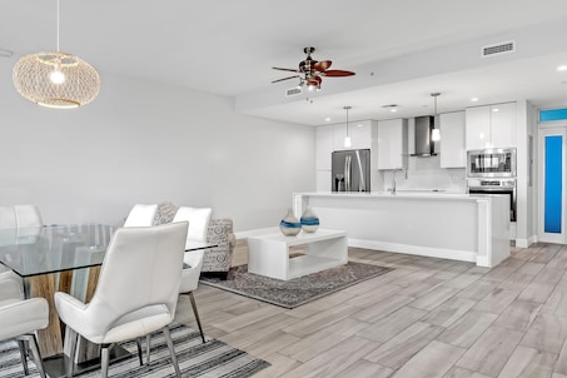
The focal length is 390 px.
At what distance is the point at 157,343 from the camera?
2.78 meters

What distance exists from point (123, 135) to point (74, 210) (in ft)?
4.34

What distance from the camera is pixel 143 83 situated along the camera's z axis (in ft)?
19.3

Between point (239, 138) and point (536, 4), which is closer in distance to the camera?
point (536, 4)

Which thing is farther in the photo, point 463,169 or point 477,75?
point 463,169

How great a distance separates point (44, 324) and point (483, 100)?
698 cm

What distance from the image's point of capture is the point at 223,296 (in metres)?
3.95

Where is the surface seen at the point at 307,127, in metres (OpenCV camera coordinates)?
(0.52, -1.46, 9.23)

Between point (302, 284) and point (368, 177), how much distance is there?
478 cm

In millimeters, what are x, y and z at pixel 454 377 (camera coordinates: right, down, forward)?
(1005, 1121, 2490)

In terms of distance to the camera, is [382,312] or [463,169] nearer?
[382,312]

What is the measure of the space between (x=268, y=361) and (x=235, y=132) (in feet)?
17.8

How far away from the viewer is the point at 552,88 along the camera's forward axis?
237 inches

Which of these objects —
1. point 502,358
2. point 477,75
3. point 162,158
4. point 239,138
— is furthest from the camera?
point 239,138

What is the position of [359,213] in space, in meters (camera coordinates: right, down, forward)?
(1.24, 0.40, 6.70)

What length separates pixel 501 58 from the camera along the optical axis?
4.65m

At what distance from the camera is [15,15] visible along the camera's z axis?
3467mm

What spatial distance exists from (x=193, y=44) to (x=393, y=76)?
2697 millimetres

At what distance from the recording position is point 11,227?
11.5 feet

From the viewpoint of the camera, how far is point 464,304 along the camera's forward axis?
3.88m

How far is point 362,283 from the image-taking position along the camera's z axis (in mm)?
4507

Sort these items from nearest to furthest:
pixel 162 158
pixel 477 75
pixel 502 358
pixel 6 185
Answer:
pixel 502 358 < pixel 6 185 < pixel 477 75 < pixel 162 158

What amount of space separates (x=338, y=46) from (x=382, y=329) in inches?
128
